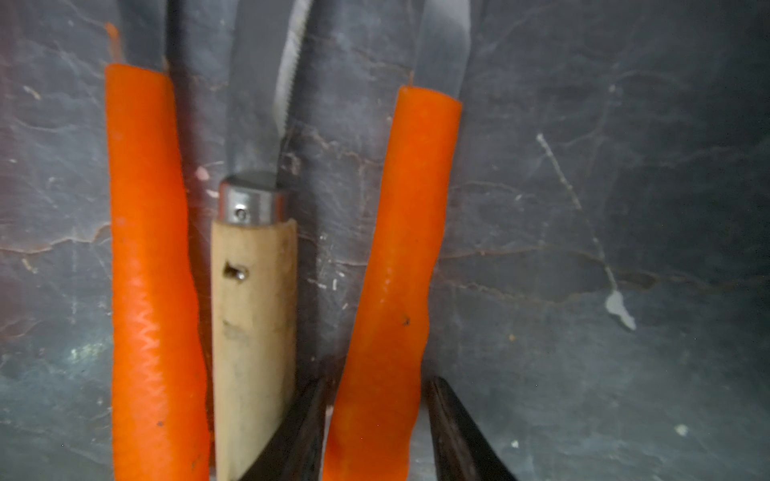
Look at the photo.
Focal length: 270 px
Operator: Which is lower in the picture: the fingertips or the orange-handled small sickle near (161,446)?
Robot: The orange-handled small sickle near (161,446).
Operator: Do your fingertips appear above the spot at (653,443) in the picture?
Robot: Yes.
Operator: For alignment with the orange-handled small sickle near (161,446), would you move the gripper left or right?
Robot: Left.
